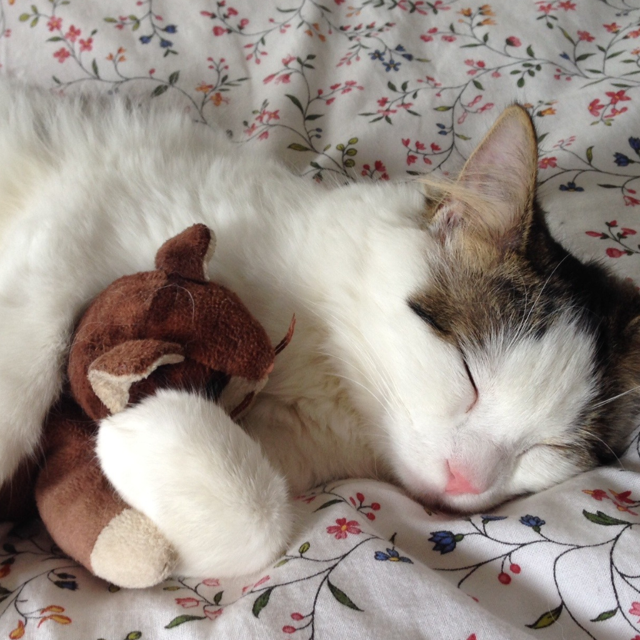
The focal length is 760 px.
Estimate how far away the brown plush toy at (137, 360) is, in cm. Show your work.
Endpoints: (214, 239), (59, 547)
Actual size: about 12.0 cm
Size in the image = sqrt((214 - 59)^2 + (547 - 239)^2) = 345 px
Depth = focal length * actual size / size in the image = 760 * 12.0 / 345 = 26.4 cm
